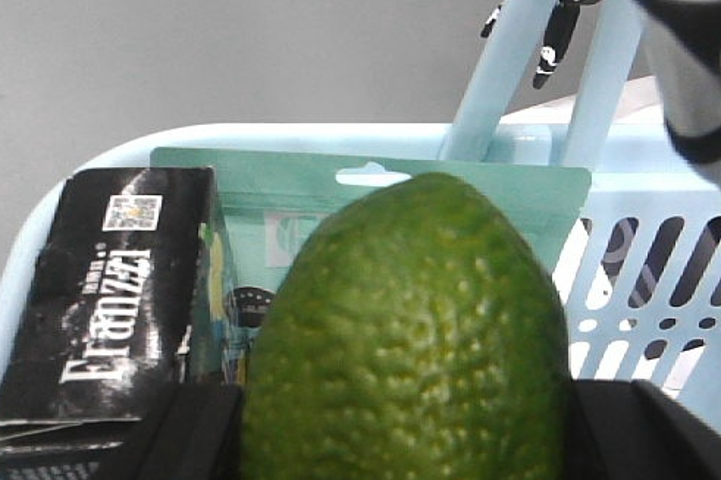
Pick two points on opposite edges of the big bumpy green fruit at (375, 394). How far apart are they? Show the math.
Actual size ~ 4.5 cm
Edges: (245, 394), (563, 394)
Size in pixels = 563 - 245 = 318 px
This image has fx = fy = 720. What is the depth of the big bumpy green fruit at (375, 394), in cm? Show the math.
Depth = focal length * actual size / size in pixels = 720 * 4.5 / 318 = 10.2 cm
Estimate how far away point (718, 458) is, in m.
0.09
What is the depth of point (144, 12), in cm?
143.7
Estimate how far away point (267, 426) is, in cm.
9.9
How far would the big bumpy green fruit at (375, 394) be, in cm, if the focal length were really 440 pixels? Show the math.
Depth = focal length * actual size / size in pixels = 440 * 4.5 / 318 = 6.2 cm
